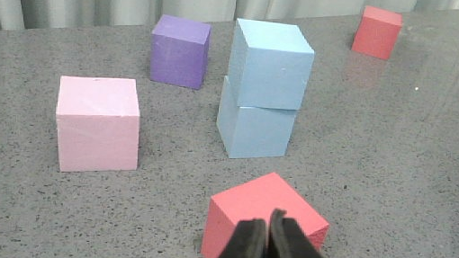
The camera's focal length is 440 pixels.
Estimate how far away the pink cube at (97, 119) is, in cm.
38.8
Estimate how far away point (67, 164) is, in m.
0.375
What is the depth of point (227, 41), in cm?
66.0
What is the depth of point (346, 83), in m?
0.629
